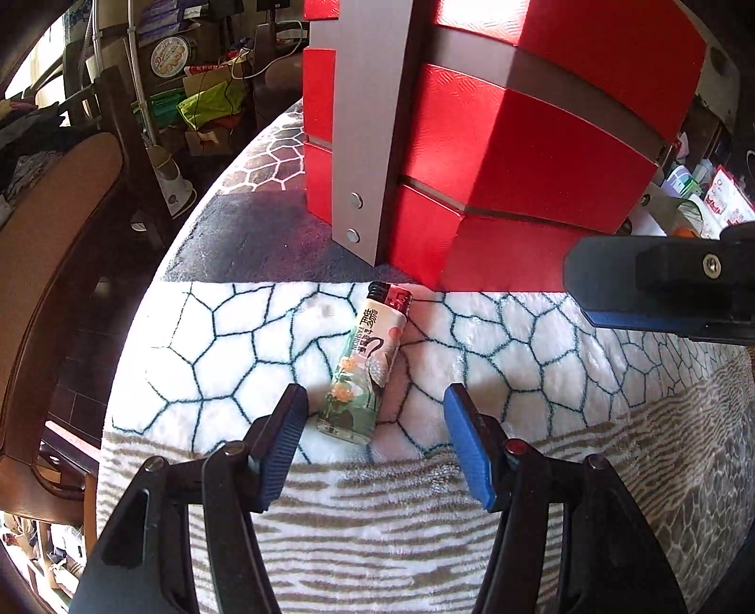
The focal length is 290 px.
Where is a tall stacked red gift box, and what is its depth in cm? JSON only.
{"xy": [519, 165], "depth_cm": 9.6}
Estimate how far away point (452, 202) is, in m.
0.118
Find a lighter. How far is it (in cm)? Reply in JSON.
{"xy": [365, 363], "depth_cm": 12.4}
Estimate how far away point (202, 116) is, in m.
0.807
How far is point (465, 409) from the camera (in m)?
0.097
